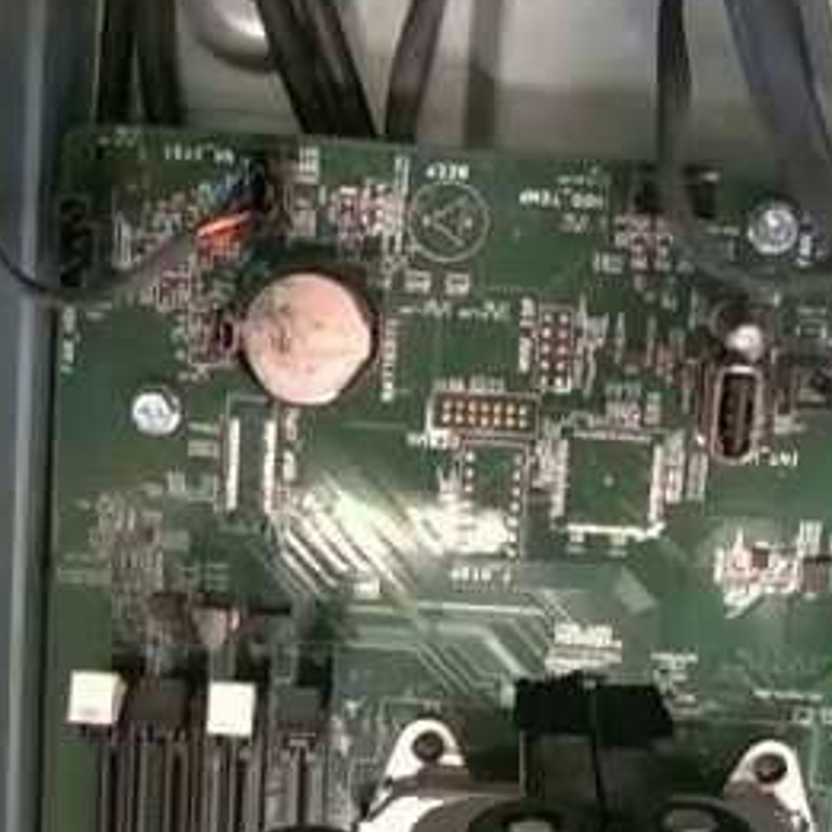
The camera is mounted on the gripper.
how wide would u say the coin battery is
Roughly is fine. Around 2 centimeters.
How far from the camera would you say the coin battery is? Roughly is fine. Around 19 centimeters.
